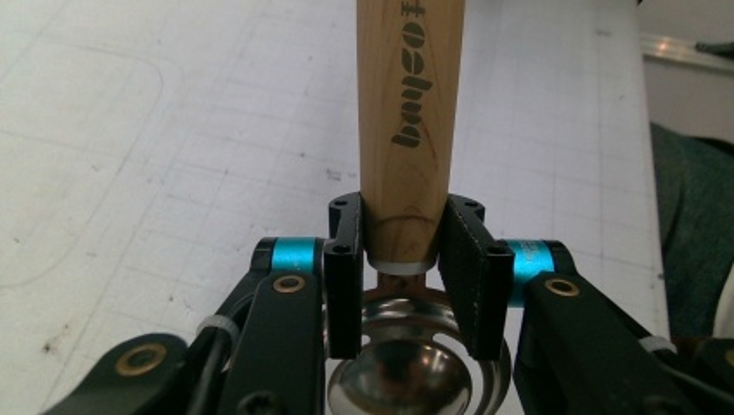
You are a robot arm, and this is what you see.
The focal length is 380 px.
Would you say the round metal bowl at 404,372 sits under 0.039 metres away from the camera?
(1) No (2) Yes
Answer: (1)
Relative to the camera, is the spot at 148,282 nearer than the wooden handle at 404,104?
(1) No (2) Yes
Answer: (1)
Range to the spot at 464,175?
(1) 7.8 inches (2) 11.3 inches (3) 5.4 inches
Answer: (1)
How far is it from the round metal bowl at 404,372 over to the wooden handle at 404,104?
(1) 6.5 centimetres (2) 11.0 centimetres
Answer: (1)
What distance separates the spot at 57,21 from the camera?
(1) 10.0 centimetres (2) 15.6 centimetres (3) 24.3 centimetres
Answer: (3)
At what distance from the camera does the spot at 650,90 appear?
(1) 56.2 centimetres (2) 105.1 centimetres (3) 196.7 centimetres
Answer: (2)
